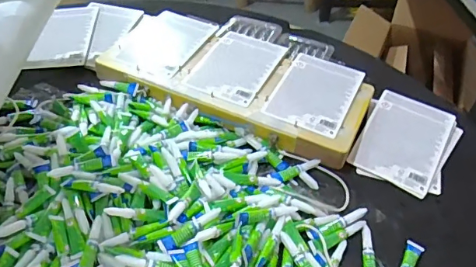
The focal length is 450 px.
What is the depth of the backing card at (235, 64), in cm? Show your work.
Endpoints: (182, 83), (288, 49)
Physical span ~ 18.3 cm
Span in the image = sqrt((288 - 182)**2 + (83 - 49)**2) = 111 px
Distance = focal length * physical span / span in the image = 450 * 18.3 / 111 = 74.2 cm
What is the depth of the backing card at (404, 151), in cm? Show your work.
Endpoints: (421, 102), (387, 181)
Physical span ~ 12.9 cm
Span in the image = sqrt((421 - 387)**2 + (181 - 102)**2) = 86 px
Distance = focal length * physical span / span in the image = 450 * 12.9 / 86 = 67.5 cm
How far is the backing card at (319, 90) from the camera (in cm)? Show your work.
Endpoints: (279, 81), (349, 108)
Physical span ~ 11.8 cm
Span in the image = sqrt((349 - 279)**2 + (108 - 81)**2) = 75 px
Distance = focal length * physical span / span in the image = 450 * 11.8 / 75 = 70.8 cm
